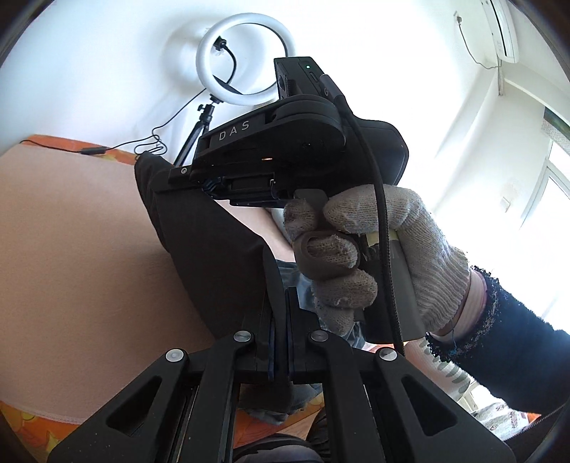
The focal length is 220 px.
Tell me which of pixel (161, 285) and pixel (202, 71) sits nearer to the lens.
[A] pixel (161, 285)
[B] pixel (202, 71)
A
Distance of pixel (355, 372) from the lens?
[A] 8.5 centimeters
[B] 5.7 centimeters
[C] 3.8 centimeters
B
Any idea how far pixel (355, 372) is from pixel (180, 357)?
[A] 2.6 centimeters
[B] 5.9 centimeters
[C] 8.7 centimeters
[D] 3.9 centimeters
B
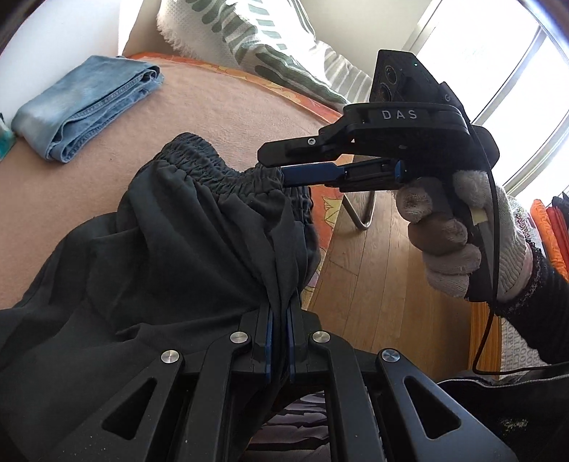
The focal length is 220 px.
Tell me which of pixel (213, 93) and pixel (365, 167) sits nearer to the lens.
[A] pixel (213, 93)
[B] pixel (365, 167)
B
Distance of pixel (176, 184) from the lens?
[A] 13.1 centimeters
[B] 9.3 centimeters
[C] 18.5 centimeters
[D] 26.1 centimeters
A
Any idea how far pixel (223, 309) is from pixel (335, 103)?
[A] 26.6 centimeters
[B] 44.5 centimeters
B
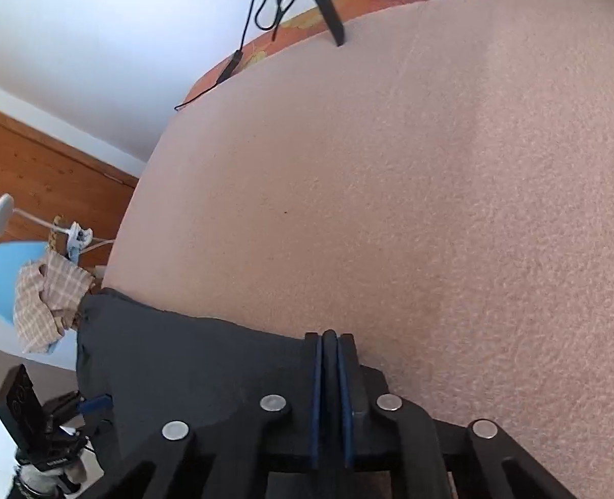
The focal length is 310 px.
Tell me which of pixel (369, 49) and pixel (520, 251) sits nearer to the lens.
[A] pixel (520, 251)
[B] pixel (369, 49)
A
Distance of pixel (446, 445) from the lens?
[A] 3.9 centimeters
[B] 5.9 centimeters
B
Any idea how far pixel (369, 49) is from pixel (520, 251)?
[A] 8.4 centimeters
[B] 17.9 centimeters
B
